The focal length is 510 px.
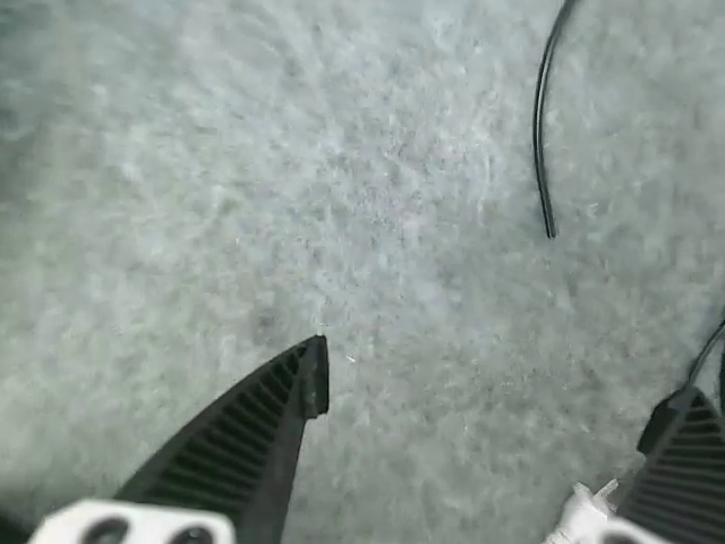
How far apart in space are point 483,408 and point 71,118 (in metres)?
0.208

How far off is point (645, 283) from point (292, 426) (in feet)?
0.602

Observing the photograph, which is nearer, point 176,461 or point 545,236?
point 176,461

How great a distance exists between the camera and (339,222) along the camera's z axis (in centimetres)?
21.1

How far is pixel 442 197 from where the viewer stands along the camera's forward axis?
212 millimetres

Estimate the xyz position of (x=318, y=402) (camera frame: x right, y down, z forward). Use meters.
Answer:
(-0.013, 0.030, 0.117)

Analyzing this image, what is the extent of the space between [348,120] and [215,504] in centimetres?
15.6

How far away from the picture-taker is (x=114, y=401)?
0.222 meters

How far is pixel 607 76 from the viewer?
0.672 ft

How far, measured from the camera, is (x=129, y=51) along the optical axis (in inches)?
7.56

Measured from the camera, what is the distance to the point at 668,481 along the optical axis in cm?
8.5

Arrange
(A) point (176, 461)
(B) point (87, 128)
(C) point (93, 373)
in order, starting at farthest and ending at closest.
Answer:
(C) point (93, 373), (B) point (87, 128), (A) point (176, 461)

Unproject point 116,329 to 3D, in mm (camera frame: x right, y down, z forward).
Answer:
(-108, 24, 215)

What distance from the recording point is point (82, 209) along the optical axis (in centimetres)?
20.3

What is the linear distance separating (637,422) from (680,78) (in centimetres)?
15.2

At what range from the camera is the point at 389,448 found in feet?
0.769

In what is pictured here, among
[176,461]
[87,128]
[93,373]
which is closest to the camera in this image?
[176,461]

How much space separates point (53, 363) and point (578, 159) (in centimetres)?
23.5

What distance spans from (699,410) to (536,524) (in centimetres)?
17.6

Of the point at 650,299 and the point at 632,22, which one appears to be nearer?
the point at 632,22

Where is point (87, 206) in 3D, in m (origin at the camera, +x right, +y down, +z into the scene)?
(-0.113, -0.026, 0.203)

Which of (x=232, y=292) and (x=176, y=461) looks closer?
(x=176, y=461)

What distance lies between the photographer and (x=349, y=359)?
22.4cm
